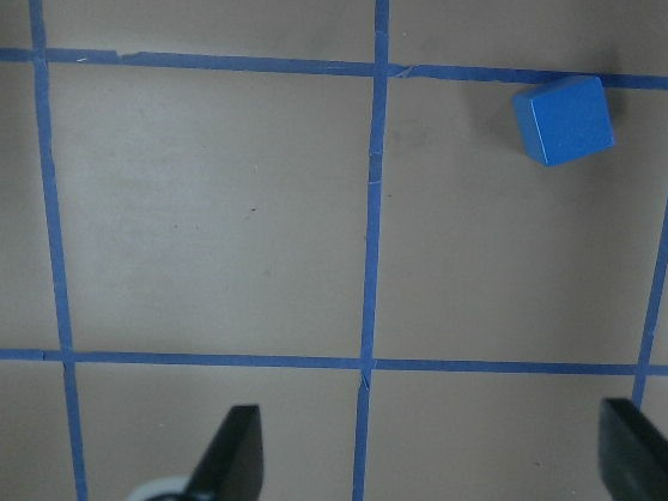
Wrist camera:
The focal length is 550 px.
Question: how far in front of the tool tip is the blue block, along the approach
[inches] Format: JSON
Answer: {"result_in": 8.8}

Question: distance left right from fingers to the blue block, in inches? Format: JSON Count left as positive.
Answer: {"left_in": -4.2}

